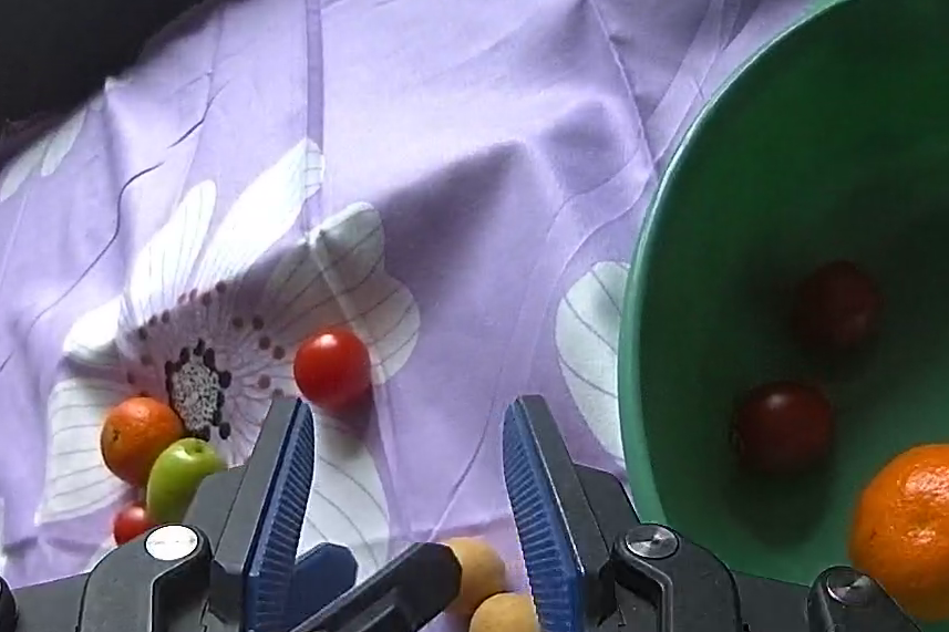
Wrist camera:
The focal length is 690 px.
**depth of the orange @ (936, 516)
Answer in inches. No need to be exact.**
roughly 4in

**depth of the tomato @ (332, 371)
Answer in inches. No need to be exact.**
roughly 10in

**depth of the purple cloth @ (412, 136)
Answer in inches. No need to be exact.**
roughly 12in

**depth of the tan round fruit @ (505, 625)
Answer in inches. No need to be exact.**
roughly 7in

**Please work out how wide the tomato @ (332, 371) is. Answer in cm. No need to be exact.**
roughly 3cm

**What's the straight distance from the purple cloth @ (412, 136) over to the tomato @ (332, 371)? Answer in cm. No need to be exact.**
roughly 12cm

